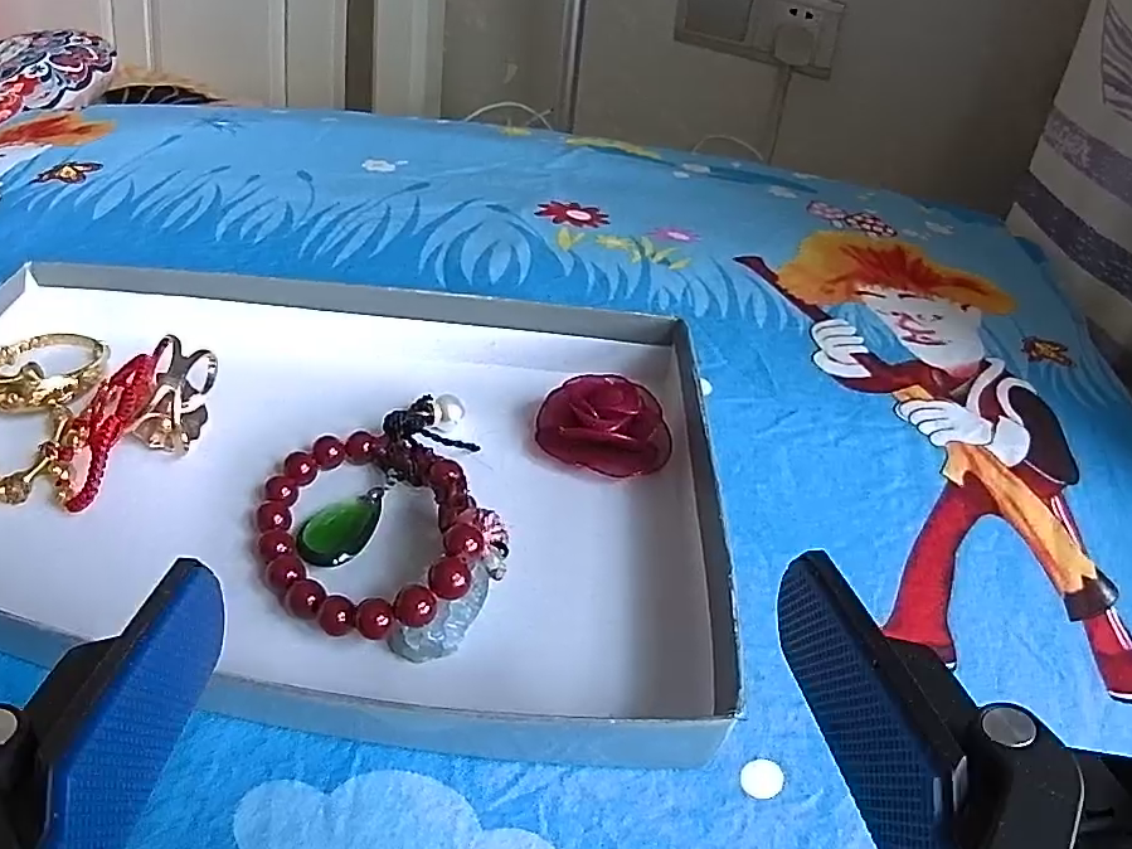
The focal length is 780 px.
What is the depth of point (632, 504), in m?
0.260
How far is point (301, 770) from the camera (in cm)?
17.9
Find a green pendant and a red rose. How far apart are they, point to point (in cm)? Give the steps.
Green pendant: pixel (340, 529), depth ≈ 23.6 cm
Red rose: pixel (606, 426), depth ≈ 26.1 cm
Offset across the image ≈ 9.1 cm
Depth offset = 26.1 - 23.6 = 2.5 cm
Distance = √(offset across the image² + depth offset²) = √(9.1² + 2.5²) = 9.4 cm
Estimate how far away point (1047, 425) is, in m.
0.316
